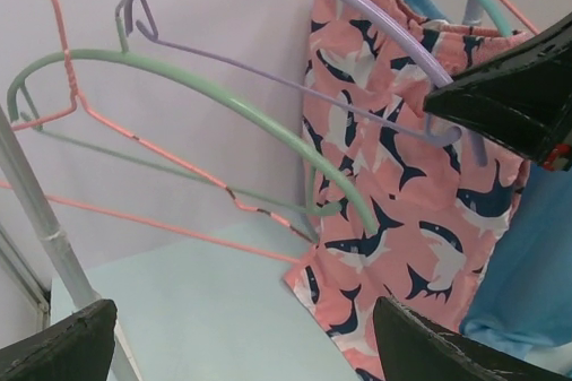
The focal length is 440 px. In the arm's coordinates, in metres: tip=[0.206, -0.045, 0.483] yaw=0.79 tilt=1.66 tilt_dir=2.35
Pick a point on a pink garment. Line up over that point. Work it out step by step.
Pink garment: at (442, 207)
Where the gripper would land: below the image
Offset right in the image ≈ 0.198 m
Offset up in the image ≈ 0.314 m
Image right, in the arm's axes = (cos(yaw), sin(yaw)) = (cos(0.79), sin(0.79)) = (0.704, 0.710)
Image up, in the arm's axes = (-sin(yaw), cos(yaw)) = (-0.710, 0.704)
Move = offset right × image right + offset up × image up = 0.198 × (0.704, 0.710) + 0.314 × (-0.710, 0.704) = (-0.084, 0.362) m
Goal = tip + move = (0.206, -0.045) + (-0.084, 0.362) = (0.122, 0.317) m
Length of the move = √((-0.084)² + 0.362²) = 0.372 m
Lined up before moving (within 0.02 m)? 0.372 ≥ 0.02, so no
